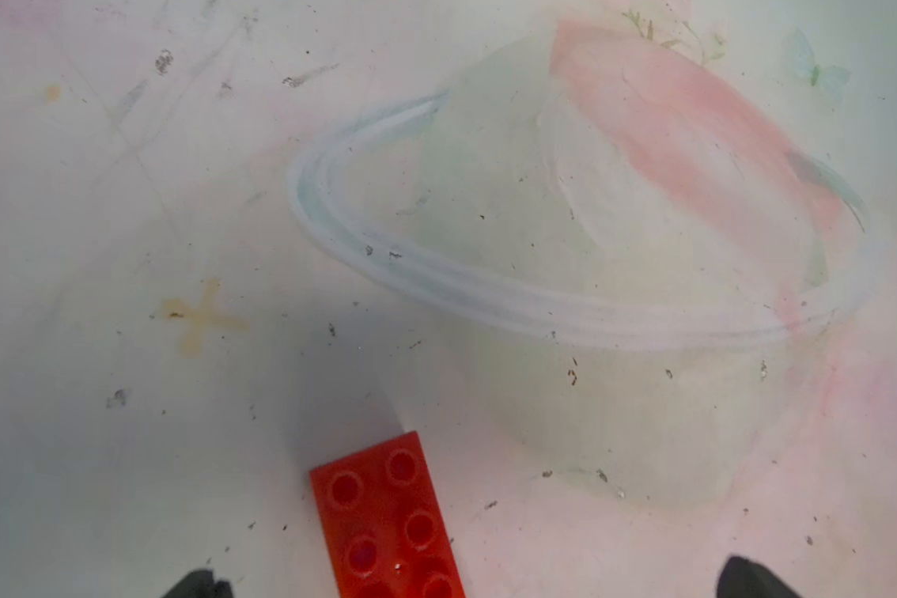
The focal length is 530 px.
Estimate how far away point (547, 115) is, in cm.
22.3
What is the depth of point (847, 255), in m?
0.257
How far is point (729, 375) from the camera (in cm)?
21.7
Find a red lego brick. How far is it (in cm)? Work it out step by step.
Location: (396, 573)
Opposite edges: (340, 594), (455, 560)
Size in the image = sqrt((455 - 340)**2 + (594 - 560)**2) = 120 px
True size ~ 3.1 cm
Distance from the camera = focal length * true size / size in the image = 530 * 3.1 / 120 = 13.7 cm
